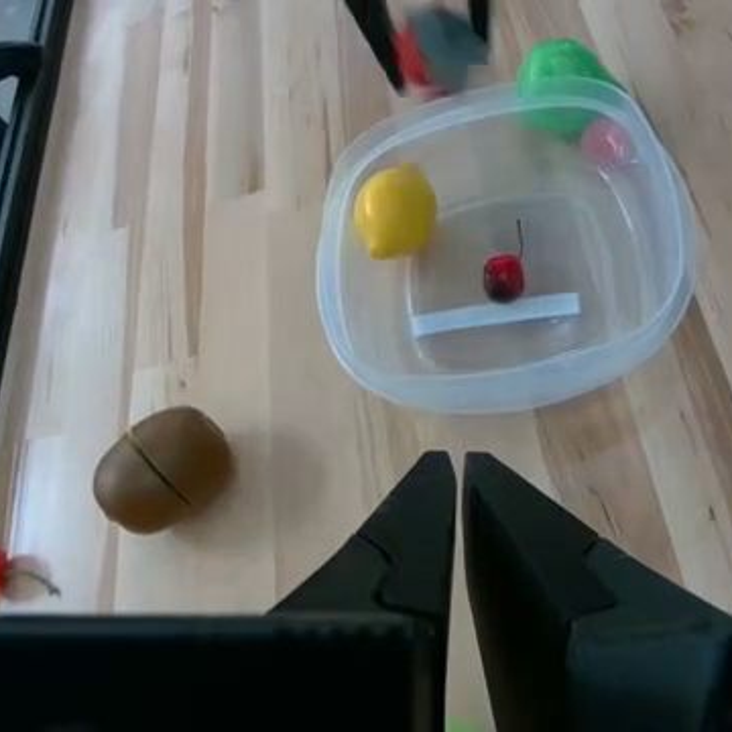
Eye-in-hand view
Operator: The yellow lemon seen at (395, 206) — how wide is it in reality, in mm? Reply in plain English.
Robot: The yellow lemon seen at (395, 206) has a width of 43 millimetres.
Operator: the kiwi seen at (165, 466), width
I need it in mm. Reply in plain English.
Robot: For the kiwi seen at (165, 466), the width is 62 millimetres.
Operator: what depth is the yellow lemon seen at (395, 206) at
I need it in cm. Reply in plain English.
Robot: The distance from the camera to the yellow lemon seen at (395, 206) is 33.9 centimetres.
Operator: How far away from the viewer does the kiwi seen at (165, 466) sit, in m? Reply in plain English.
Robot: The kiwi seen at (165, 466) is at a depth of 0.299 metres.
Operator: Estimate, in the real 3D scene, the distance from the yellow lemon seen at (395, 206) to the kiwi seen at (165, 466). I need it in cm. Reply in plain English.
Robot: The straight-line distance between the yellow lemon seen at (395, 206) and the kiwi seen at (165, 466) is 17.0 centimetres.
